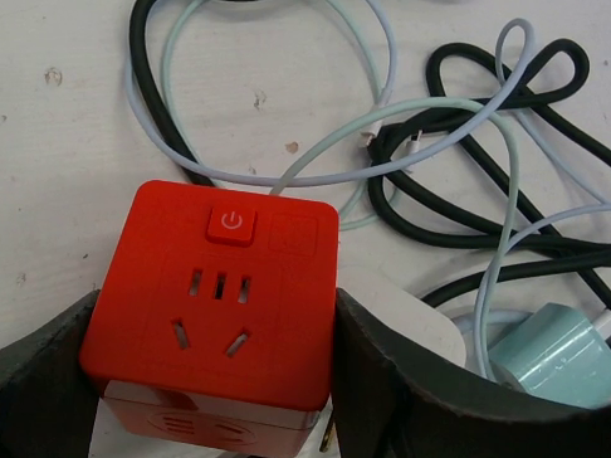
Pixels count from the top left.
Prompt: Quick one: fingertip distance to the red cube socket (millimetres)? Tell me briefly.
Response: Around 37 mm, I'd say.

